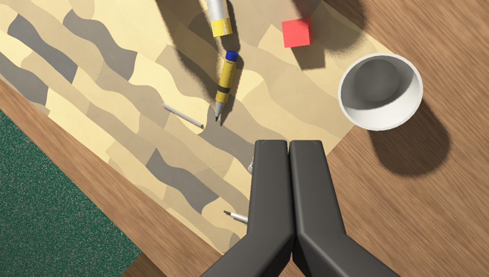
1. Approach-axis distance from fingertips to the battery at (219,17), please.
Approximately 352 mm.
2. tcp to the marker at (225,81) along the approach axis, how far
319 mm along the approach axis.
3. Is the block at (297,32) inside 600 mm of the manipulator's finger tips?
Yep.
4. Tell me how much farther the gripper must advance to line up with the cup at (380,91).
It's 277 mm.
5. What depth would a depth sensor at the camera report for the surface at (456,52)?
Estimated at 402 mm.
